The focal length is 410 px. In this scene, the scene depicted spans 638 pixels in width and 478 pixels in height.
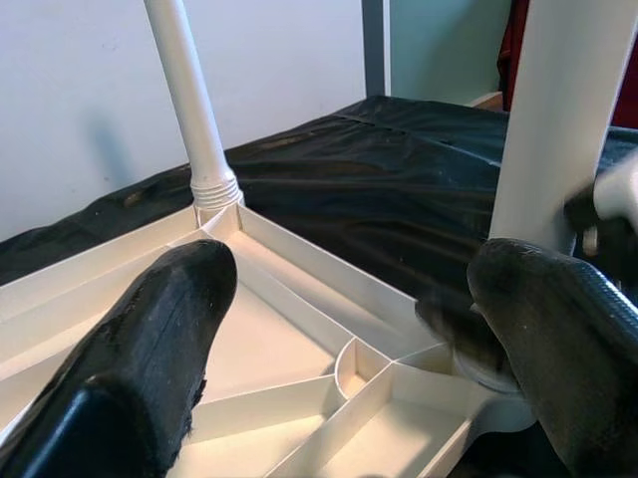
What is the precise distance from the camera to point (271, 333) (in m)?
0.335

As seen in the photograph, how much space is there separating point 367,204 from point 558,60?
389mm

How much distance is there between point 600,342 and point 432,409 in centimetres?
21.6

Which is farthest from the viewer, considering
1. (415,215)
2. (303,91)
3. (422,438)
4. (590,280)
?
(303,91)

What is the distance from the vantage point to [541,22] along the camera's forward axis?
0.436 feet

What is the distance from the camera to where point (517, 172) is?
0.160 meters

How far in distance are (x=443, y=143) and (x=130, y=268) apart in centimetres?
51.6

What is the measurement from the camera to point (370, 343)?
0.318 meters

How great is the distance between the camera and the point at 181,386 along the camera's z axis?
0.071 metres

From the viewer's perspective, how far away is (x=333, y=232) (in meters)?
0.483

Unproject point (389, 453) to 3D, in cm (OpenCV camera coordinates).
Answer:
(3.9, 12.7, 23.2)

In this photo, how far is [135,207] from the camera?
582 mm

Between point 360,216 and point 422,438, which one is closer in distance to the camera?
point 422,438

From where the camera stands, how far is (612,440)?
0.062 m

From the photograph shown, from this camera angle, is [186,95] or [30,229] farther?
[30,229]

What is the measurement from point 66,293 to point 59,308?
15mm

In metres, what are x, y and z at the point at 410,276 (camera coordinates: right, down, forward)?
(0.085, 0.038, 0.391)

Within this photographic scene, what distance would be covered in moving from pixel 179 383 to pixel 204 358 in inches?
0.60

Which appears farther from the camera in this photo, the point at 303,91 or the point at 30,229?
the point at 303,91

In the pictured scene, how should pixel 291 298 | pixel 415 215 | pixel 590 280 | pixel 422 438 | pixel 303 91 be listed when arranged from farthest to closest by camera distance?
pixel 303 91 > pixel 415 215 > pixel 291 298 > pixel 422 438 > pixel 590 280

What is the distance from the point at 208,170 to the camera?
1.473 ft

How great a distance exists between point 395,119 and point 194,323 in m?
0.797

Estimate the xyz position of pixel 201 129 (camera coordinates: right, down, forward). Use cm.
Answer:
(-12.8, -11.3, 42.0)
